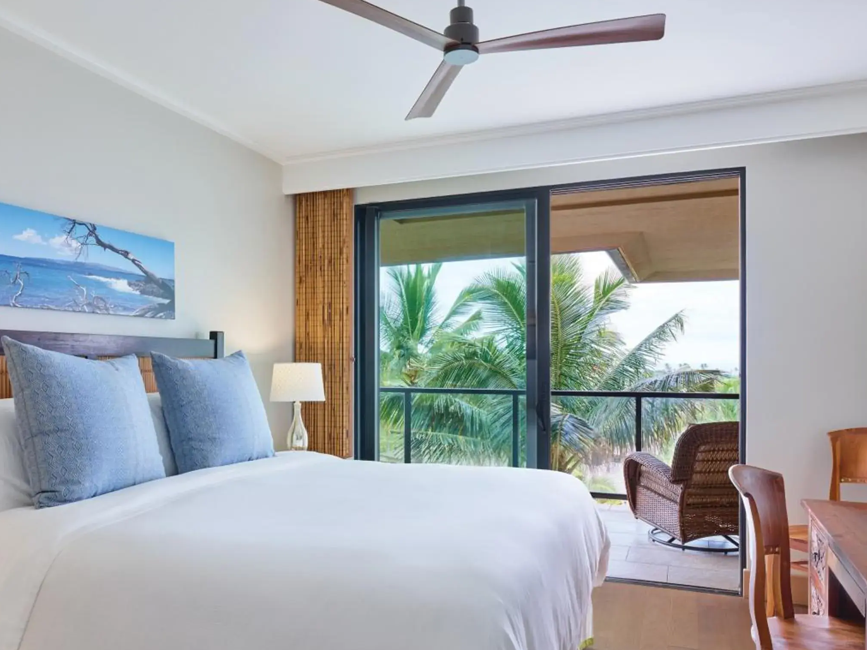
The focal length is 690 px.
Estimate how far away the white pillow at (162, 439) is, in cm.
286.5
